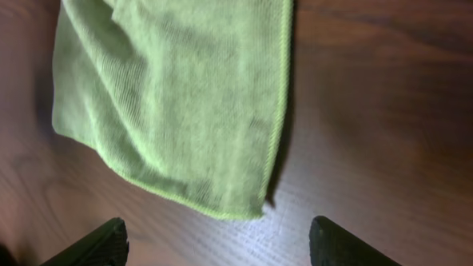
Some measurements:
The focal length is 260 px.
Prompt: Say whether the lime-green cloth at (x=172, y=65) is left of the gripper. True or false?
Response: True

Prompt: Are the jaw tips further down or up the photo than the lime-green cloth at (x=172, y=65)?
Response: Down

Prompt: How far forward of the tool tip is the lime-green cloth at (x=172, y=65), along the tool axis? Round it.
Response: 6 inches

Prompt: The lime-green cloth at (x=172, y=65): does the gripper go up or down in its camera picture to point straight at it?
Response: Up

